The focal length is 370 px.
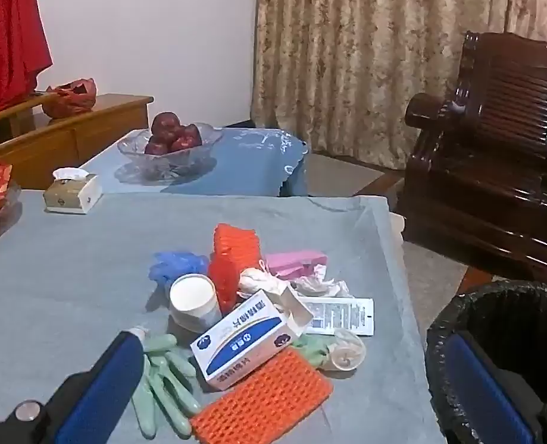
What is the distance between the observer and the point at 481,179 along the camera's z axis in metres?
1.225

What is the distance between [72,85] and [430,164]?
1.503 meters

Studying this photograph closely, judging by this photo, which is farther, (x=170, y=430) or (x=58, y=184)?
(x=58, y=184)

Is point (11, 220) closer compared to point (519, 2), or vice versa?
point (11, 220)

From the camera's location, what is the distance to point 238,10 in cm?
229.8

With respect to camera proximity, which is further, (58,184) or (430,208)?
(430,208)

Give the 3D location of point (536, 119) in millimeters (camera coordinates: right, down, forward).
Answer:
(1270, -516, 1394)

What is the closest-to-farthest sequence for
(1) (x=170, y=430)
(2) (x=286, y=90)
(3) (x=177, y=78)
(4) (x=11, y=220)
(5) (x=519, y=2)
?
(1) (x=170, y=430)
(4) (x=11, y=220)
(5) (x=519, y=2)
(3) (x=177, y=78)
(2) (x=286, y=90)

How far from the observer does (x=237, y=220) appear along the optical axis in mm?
590

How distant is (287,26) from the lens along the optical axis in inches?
90.91

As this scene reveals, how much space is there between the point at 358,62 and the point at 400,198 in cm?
116.5

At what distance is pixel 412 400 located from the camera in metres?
0.278

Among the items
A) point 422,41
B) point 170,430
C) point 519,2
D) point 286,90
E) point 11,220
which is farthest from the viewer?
point 286,90

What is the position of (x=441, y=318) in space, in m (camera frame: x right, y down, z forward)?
(0.178, 0.102, 0.349)

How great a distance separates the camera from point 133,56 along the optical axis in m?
1.789

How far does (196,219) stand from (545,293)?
54.2 cm

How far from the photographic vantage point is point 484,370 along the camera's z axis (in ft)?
0.252

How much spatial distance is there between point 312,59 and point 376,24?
0.508 m

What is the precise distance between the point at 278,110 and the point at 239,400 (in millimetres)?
2521

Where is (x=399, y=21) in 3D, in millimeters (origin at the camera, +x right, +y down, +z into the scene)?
(737, -1221, 1877)

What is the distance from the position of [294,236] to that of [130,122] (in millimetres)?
1268

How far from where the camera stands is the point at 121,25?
165.1 cm

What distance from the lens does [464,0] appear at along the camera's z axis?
1534 millimetres
